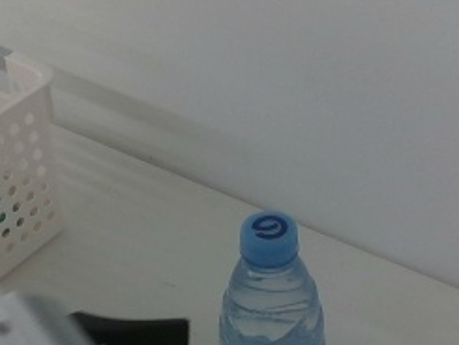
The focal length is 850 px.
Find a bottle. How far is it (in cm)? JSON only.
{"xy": [270, 323], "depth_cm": 46.4}
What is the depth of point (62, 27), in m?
0.748
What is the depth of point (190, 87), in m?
0.701
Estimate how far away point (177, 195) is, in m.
0.741
